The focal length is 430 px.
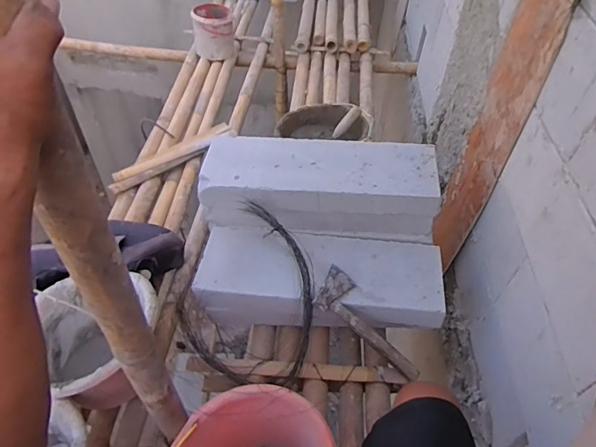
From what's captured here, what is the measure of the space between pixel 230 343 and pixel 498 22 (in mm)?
1104

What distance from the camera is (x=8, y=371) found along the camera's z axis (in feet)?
1.06

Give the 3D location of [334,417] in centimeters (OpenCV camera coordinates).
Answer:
(8.7, 45.6, 101.3)

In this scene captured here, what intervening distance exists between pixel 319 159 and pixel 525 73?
52.1cm

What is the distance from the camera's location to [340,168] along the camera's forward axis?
1095 millimetres

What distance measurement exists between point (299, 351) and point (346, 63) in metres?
1.53

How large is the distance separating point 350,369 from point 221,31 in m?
1.62

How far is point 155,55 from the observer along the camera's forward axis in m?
2.39

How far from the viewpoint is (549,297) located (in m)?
0.80

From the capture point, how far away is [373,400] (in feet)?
3.32

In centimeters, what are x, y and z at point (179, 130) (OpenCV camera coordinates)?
(-46.8, -37.0, 175.7)

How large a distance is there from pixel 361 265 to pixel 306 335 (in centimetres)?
22.0

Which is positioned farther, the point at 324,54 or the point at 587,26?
the point at 324,54

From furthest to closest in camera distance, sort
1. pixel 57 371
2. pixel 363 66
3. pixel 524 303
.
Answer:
1. pixel 363 66
2. pixel 57 371
3. pixel 524 303

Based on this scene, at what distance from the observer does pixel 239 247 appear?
1.12 meters

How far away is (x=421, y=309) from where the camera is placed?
1.00m

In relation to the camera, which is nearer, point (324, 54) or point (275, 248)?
point (275, 248)

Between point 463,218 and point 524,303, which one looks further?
point 463,218

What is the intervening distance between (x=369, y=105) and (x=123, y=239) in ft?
3.93

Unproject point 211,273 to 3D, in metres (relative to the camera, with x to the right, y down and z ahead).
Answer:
(-0.212, 0.124, 1.087)

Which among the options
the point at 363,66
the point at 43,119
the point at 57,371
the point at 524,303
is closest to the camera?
the point at 43,119

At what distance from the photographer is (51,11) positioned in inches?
13.06

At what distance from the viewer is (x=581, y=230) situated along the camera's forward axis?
0.71 metres
